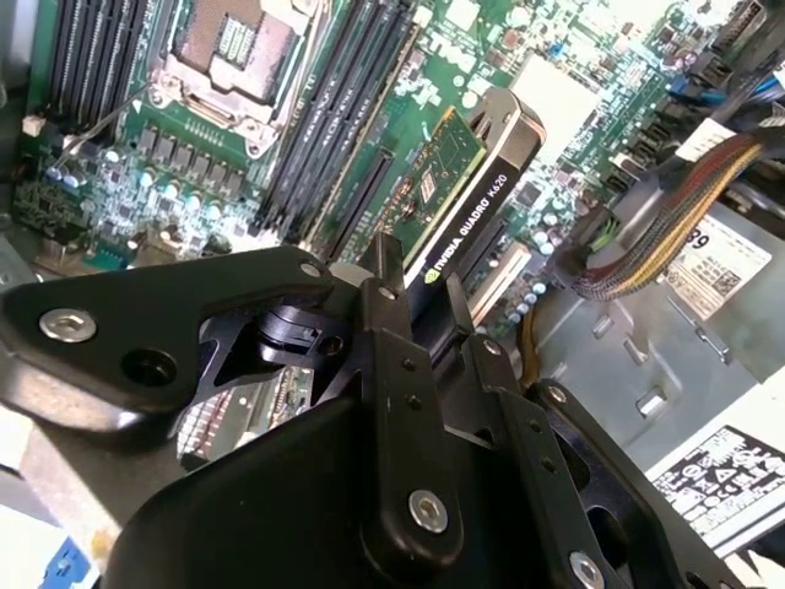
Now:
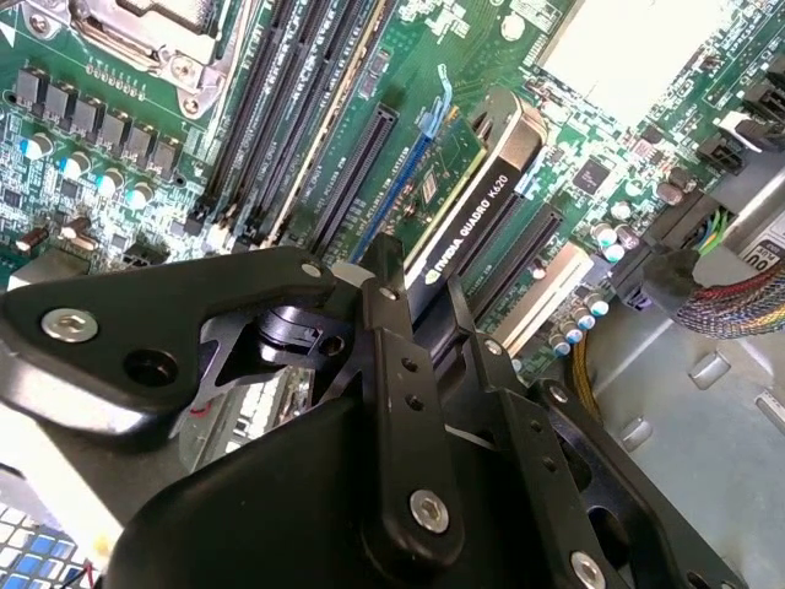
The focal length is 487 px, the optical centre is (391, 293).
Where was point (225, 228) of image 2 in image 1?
[275, 232]
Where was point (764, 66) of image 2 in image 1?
[638, 124]
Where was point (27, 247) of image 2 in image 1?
[135, 246]
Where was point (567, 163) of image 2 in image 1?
hidden
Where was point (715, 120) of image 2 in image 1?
[610, 158]
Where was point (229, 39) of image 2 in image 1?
[282, 108]
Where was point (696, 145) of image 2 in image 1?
[598, 174]
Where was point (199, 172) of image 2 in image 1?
[256, 193]
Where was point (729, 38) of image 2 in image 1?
[612, 106]
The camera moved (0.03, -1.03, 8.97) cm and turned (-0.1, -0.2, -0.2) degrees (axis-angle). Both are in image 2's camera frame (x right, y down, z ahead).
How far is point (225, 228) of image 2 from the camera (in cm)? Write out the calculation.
Match in image 1: (275, 232)
Lens distortion: small
Corrected for the turn = (275, 232) rotated by (0.1, 0.2, 0.2) degrees = (277, 231)
Shift in x = 277 - 225 = 52 px
Pixels from centre = 277 - 391 = -114 px
Depth = (focal length * move right - pixels from centre * move ahead) / shift = (487 * 0.03 - (-114) * 8.97) / 52 = (14.61 - (-1022.58)) / 52 = 1037.19 / 52 = 19.9 cm
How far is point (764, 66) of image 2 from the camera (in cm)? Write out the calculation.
Match in image 1: (638, 124)
Lens distortion: small
Corrected for the turn = (638, 124) rotated by (0.1, 0.2, 0.2) degrees = (641, 124)
Shift in x = 641 - 764 = -123 px
Pixels from centre = 641 - 391 = 250 px
Depth = (focal length * move right - pixels from centre * move ahead) / shift = (487 * 0.03 - 250 * 8.97) / (-123) = (14.61 - 2242.5) / (-123) = -2227.89 / (-123) = 18.1 cm
